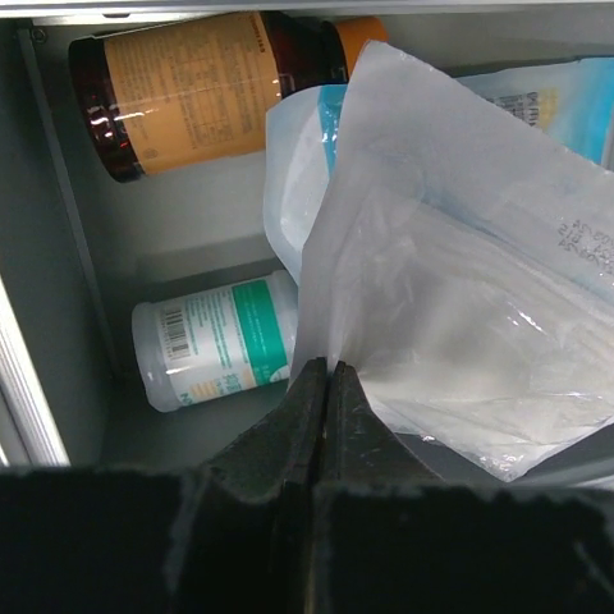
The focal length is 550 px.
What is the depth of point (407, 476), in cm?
7.6
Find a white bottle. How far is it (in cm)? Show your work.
Pixel: (212, 338)
Endpoints: (209, 291), (233, 392)
Span in pixels = sqrt((233 - 209)^2 + (392 - 291)^2) = 104 px
Actual span: about 4.1 cm
Depth = focal length * actual span / span in pixels = 550 * 4.1 / 104 = 21.7 cm
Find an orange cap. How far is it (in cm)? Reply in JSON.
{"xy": [348, 28], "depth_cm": 18.3}
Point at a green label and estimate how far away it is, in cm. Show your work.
Pixel: (261, 338)
Endpoints: (247, 283), (273, 379)
Span in pixels = sqrt((273 - 247)^2 + (379 - 283)^2) = 99 px
Actual span: about 4.0 cm
Depth = focal length * actual span / span in pixels = 550 * 4.0 / 99 = 22.2 cm
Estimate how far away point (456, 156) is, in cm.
13.0
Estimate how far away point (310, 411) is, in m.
0.103
